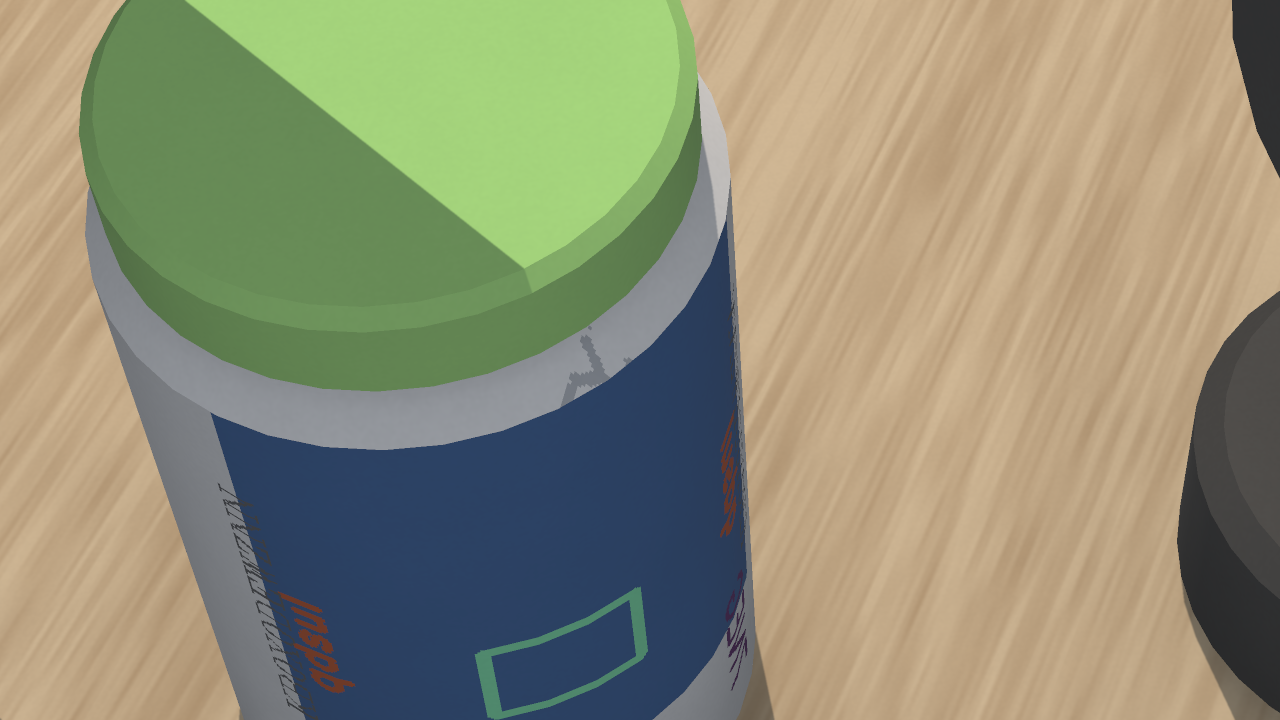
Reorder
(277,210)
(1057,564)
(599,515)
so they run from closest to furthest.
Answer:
(277,210), (599,515), (1057,564)

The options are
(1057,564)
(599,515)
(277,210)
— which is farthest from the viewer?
(1057,564)

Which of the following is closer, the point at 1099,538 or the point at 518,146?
the point at 518,146

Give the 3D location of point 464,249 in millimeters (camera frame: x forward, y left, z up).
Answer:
(318, 19, 12)

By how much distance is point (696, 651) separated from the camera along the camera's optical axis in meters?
0.39

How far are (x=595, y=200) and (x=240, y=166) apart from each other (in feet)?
0.14

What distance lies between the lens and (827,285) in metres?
0.48

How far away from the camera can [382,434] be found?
0.33m

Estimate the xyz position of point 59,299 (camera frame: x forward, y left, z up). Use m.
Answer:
(0.489, 0.099, 0.010)

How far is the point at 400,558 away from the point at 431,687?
3.1cm

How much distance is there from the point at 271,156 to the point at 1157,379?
7.39 inches

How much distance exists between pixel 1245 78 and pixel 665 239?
8.2cm

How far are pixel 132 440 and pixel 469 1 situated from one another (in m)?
0.15

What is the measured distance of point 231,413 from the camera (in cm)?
33.1

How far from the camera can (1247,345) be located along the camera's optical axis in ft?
1.39

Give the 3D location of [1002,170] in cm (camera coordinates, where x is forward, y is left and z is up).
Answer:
(49.3, -6.2, 3.3)

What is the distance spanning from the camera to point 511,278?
0.32 meters

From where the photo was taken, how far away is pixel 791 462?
1.507 feet

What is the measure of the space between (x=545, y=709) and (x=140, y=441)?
119 millimetres

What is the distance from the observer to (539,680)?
1.221 feet

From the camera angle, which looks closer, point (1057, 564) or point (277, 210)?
point (277, 210)

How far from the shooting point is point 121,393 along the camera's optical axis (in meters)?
0.48

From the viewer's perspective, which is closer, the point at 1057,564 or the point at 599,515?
the point at 599,515
